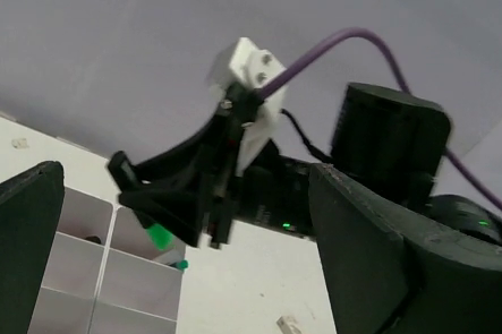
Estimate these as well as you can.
Question: Estimate the camera's range to the white four-compartment organizer box at (101, 332). (in centimeters) No need to be exact. Leave out the unit.
Answer: 46

Question: Is the white four-compartment organizer box at (101, 332) right of the gripper or left of it?
Answer: left

